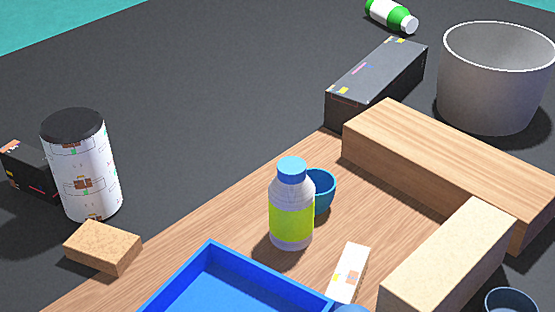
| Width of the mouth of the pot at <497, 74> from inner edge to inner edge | 14.0 cm |
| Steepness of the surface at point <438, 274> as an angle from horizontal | 0 deg |
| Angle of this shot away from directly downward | 52 deg |
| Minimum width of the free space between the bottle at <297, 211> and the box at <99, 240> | 13.8 cm |
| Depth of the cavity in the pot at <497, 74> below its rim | 10.3 cm |
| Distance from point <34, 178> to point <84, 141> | 12.4 cm |
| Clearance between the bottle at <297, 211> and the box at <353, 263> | 4.1 cm |
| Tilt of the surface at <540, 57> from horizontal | 89 deg |
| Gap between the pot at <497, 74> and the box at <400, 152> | 6.8 cm |
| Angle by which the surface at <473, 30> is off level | 90 deg |
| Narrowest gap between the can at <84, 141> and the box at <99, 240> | 1.0 cm |
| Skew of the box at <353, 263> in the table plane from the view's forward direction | 23 deg |
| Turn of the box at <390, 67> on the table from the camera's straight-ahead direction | 36 deg |
